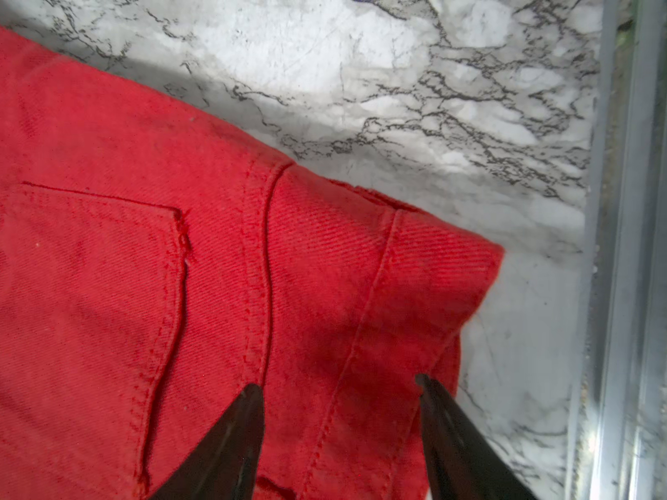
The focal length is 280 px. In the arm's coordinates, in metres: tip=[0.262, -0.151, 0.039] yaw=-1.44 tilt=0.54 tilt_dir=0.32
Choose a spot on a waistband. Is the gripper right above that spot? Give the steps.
Waistband: pixel (427, 281)
Spot straight below the gripper: (343, 398)
Offset right in the image ≈ 0.027 m
Offset up in the image ≈ 0.040 m
Image right, in the arm's axes = (cos(yaw), sin(yaw)) = (cos(-1.44), sin(-1.44)) = (0.130, -0.991)
Image up, in the arm's axes = (-sin(yaw), cos(yaw)) = (0.991, 0.130)
Move = offset right × image right + offset up × image up = 0.027 × (0.130, -0.991) + 0.040 × (0.991, 0.130) = (0.043, -0.022) m
Goal = tip + move = (0.262, -0.151) + (0.043, -0.022) = (0.305, -0.173) m
Length of the move = √(0.043² + (-0.022)²) = 0.048 m
Lined up (within 0.02 m)? 0.048 ≥ 0.02, so no
